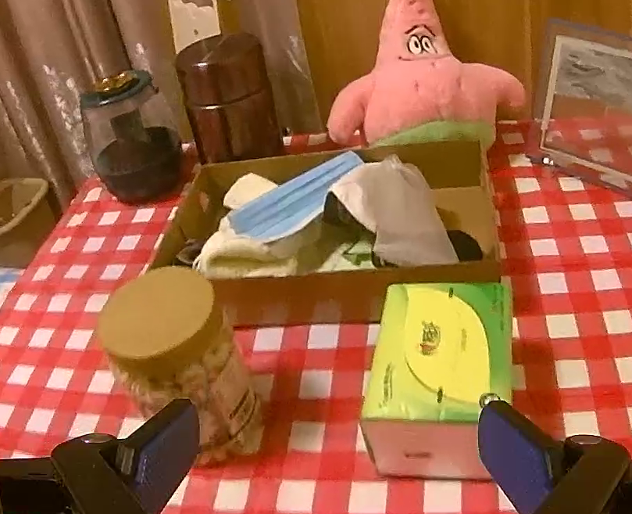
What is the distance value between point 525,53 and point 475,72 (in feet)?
0.37

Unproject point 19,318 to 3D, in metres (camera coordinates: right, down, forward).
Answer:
(-0.350, 0.071, 0.625)

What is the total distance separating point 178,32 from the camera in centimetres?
137.1

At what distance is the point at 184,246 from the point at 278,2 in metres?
1.12

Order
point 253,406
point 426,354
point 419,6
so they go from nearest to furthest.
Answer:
point 426,354, point 253,406, point 419,6

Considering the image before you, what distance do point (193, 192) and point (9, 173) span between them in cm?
182.2

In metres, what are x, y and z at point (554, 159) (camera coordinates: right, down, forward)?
(0.279, -0.116, 0.642)

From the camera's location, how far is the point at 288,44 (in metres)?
1.57

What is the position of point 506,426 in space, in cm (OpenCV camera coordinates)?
(3.8, 3.4, 11.1)

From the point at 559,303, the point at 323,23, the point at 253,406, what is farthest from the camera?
the point at 323,23

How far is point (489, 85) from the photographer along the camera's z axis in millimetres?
639

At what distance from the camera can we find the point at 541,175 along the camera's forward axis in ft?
2.13

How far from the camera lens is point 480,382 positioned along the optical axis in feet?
1.17

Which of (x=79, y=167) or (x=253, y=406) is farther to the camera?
(x=79, y=167)

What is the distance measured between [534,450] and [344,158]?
0.55 meters

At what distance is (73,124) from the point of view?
6.170ft

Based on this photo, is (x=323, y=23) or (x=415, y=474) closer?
(x=415, y=474)

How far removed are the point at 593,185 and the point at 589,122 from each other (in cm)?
7.3

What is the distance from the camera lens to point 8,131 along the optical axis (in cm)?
194.2

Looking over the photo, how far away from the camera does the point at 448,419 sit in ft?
1.12

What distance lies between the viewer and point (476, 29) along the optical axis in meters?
0.69

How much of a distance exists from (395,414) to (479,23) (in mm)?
536

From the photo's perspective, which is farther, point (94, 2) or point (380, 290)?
point (94, 2)
